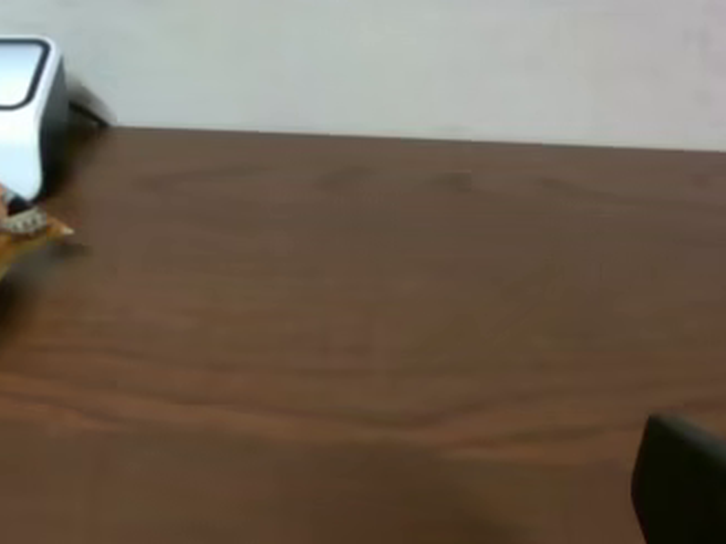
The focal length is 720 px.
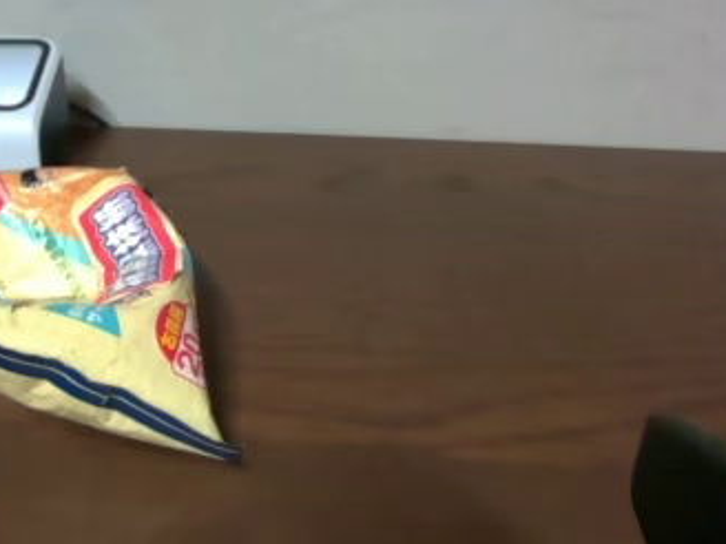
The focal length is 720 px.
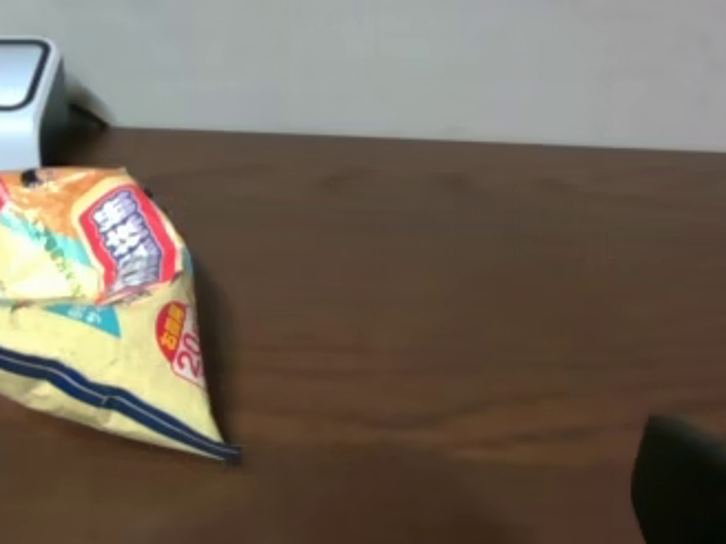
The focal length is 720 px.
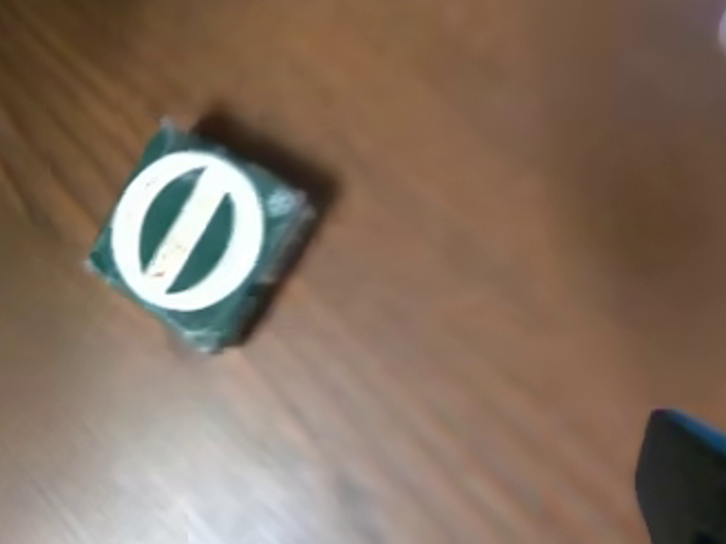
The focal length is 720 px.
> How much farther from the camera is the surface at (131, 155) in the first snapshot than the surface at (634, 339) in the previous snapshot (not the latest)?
14.5 centimetres.
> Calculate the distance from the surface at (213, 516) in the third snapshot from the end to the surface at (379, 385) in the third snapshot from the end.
Approximately 10.7 centimetres.
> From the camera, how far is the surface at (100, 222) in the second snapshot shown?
Approximately 35.2 centimetres.
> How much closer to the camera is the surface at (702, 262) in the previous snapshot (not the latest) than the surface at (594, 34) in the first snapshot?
8.8 centimetres.
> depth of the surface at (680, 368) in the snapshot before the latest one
Approximately 39.2 centimetres.
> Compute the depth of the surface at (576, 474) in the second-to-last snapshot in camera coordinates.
Approximately 32.5 centimetres.
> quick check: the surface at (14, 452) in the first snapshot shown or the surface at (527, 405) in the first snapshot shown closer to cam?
The surface at (14, 452) in the first snapshot shown.
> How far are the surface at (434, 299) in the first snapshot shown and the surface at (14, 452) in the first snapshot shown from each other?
Approximately 23.7 centimetres.
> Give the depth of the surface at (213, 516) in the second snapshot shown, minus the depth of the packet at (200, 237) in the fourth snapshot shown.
4.0 centimetres.
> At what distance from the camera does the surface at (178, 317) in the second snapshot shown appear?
Approximately 29.5 centimetres.
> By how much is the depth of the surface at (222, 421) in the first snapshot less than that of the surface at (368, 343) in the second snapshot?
5.6 centimetres.
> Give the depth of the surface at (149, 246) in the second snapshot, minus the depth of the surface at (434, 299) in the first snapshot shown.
-8.8 centimetres.
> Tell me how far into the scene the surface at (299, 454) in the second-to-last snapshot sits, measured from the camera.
Approximately 31.7 centimetres.
